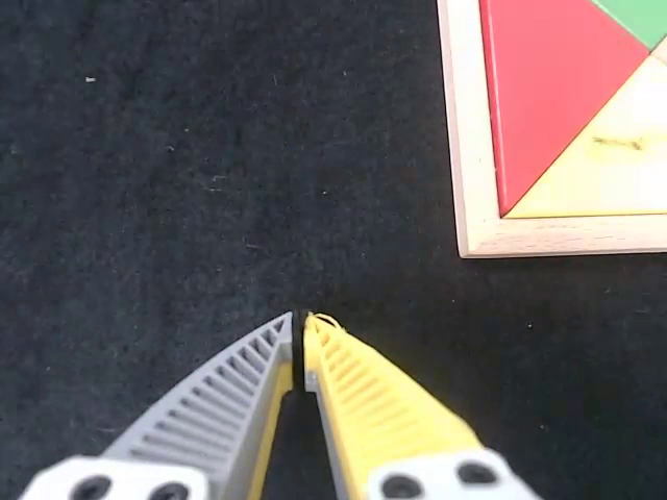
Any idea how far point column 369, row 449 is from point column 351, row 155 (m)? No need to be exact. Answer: 0.09 metres.
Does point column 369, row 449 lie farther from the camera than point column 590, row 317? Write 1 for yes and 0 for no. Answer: 0
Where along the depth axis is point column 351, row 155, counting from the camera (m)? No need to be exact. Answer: 0.15 metres.
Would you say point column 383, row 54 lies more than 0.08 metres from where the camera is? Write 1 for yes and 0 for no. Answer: 1
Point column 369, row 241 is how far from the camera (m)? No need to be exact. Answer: 0.14 metres.
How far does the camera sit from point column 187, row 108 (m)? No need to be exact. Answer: 0.15 metres.
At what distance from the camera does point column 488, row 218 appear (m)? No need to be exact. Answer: 0.14 metres.
